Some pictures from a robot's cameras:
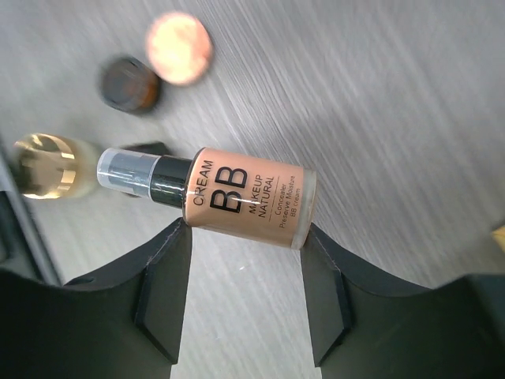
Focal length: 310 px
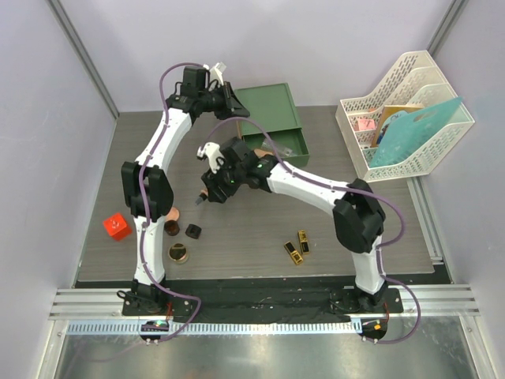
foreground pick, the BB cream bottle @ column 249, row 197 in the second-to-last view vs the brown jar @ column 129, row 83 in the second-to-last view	the BB cream bottle
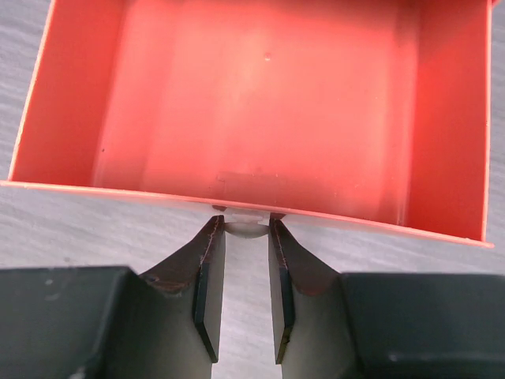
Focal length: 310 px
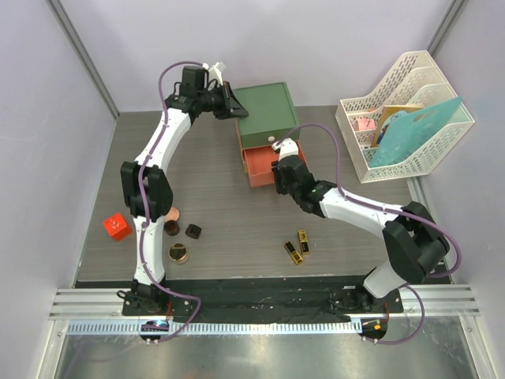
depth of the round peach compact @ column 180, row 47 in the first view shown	26.5 centimeters
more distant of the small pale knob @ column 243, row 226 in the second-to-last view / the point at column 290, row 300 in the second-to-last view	the small pale knob @ column 243, row 226 in the second-to-last view
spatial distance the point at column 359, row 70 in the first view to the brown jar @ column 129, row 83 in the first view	19.2 centimeters
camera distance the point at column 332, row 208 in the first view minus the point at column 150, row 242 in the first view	15.1 centimeters
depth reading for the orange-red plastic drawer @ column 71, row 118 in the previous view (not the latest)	14.3 centimeters
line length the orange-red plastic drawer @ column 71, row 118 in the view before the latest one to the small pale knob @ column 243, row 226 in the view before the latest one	9.4 centimeters
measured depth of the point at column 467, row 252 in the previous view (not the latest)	25.1 centimeters
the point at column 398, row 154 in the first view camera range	25.0 centimeters
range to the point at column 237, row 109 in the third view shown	18.0 centimeters
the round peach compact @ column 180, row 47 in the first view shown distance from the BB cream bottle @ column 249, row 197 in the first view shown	19.9 centimeters
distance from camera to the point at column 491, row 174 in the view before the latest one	25.9 centimeters
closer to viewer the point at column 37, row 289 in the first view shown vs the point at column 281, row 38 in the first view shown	the point at column 37, row 289 in the first view shown
